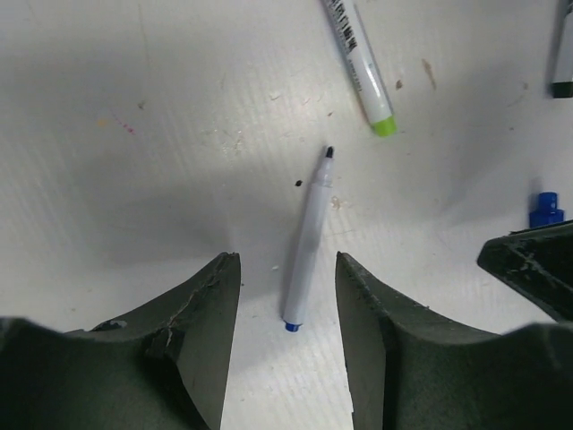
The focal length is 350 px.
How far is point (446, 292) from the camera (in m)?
0.196
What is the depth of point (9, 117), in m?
0.123
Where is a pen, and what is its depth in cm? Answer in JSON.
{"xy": [309, 241], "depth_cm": 16.6}
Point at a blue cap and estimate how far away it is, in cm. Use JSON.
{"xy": [548, 214], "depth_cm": 19.0}
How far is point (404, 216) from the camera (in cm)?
17.6
